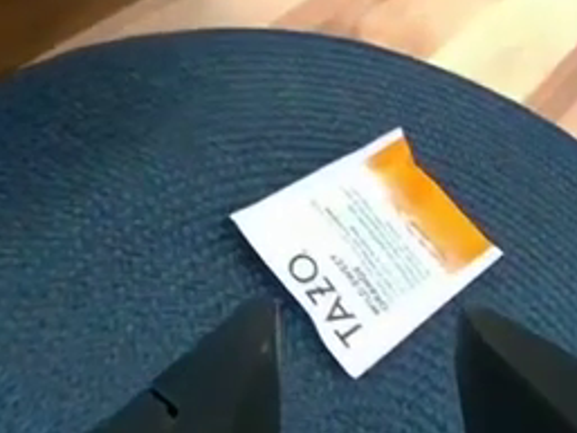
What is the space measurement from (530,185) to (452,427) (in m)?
0.116

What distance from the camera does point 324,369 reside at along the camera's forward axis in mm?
231

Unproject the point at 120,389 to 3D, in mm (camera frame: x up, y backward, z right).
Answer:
(-49, -210, -48)

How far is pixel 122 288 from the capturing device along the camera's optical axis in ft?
0.742

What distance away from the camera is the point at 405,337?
0.803 ft

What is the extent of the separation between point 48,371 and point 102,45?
0.418ft

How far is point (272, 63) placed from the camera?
29.5 cm

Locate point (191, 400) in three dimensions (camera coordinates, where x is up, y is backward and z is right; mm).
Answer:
(-18, -73, -10)

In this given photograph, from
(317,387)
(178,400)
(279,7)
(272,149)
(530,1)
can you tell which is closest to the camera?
(178,400)

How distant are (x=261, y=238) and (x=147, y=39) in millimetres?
96

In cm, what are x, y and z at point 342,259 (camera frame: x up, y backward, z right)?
(-1.5, -25.4, 1.9)

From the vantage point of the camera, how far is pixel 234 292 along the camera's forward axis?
23.6 centimetres

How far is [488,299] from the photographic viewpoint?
0.859ft

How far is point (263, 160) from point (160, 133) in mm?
38

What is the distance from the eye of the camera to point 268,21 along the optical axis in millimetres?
311

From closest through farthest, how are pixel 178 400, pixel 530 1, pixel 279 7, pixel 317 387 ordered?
pixel 178 400 → pixel 317 387 → pixel 279 7 → pixel 530 1

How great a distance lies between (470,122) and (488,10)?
0.083m

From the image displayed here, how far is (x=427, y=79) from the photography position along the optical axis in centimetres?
31.6

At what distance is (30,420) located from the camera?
7.83 inches

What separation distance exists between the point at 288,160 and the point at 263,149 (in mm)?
10

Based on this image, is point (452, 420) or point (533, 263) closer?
point (452, 420)

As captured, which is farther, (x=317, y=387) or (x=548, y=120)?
(x=548, y=120)

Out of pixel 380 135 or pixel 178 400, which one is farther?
pixel 380 135
